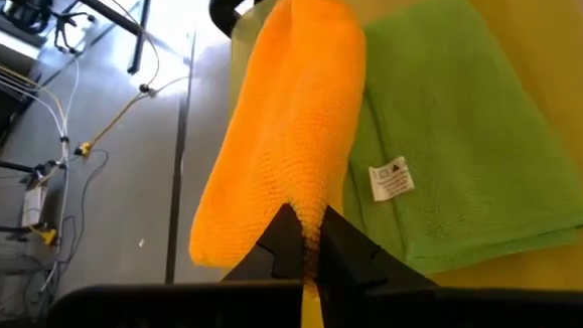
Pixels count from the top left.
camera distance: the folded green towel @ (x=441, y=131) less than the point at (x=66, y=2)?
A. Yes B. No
A. Yes
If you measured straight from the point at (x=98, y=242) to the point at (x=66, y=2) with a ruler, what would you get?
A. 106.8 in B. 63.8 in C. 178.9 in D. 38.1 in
A. 106.8 in
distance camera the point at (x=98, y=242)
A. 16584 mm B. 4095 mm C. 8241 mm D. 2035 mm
D. 2035 mm
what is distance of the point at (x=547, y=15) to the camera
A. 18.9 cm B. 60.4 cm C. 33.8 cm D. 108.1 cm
A. 18.9 cm
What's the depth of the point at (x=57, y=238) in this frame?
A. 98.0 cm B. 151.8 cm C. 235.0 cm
C. 235.0 cm
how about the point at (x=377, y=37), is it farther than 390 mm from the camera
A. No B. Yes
A. No
